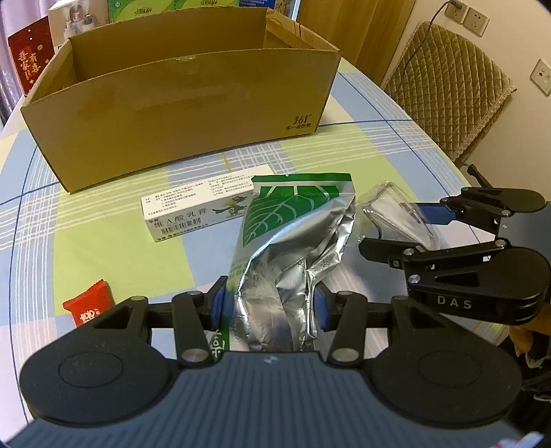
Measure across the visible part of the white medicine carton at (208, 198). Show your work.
Real size: about 4.3 cm
Edges: (203, 179), (216, 223)
Size in the image = sqrt((216 - 203)^2 + (223 - 179)^2) = 46 px
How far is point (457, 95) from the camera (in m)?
0.591
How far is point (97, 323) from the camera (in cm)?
6.8
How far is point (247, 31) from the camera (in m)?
0.346
